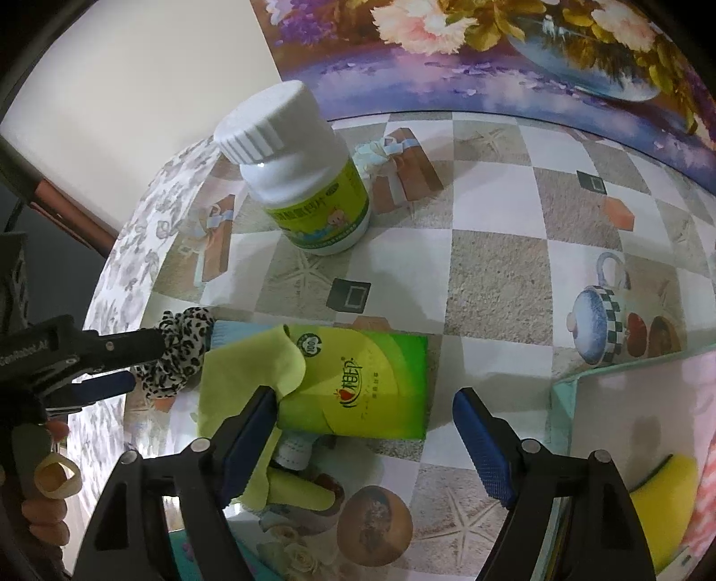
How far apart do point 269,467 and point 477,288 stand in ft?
0.482

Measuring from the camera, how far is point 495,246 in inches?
5.84

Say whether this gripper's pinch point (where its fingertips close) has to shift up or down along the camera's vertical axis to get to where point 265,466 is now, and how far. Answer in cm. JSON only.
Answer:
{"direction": "down", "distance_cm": 3.8}

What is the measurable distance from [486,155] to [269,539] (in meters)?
0.314

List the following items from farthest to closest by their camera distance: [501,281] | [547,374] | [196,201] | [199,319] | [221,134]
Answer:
[196,201]
[199,319]
[501,281]
[547,374]
[221,134]

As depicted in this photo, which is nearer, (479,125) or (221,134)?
(221,134)

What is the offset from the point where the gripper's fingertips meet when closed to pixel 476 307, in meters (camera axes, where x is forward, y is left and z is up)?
(0.012, -0.061, 0.040)

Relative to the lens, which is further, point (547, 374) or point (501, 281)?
point (501, 281)

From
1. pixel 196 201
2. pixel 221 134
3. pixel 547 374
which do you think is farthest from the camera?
pixel 196 201

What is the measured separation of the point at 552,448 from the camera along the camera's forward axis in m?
0.102

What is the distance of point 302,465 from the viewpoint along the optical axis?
0.392 feet

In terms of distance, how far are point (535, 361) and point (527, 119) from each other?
22.5 cm

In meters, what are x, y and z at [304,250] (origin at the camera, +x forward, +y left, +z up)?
(0.171, 0.037, 0.042)

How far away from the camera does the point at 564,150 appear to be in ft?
0.505

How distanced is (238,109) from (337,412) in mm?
155

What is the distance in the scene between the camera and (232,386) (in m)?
0.123

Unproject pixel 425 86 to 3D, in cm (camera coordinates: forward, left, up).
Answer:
(18.8, -5.9, 21.6)

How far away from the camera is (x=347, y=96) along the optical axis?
216 mm

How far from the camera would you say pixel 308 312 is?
0.559 ft

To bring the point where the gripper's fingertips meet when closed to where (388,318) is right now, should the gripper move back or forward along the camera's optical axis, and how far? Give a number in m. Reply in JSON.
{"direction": "forward", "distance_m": 0.025}

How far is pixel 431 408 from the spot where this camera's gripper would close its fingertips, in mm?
35

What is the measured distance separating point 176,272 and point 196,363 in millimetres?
105

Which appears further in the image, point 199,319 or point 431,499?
point 199,319

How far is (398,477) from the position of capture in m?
0.123

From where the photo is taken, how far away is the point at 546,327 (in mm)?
125

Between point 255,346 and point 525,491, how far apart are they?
117 mm

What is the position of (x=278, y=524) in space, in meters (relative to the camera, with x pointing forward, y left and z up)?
(0.128, 0.052, -0.129)
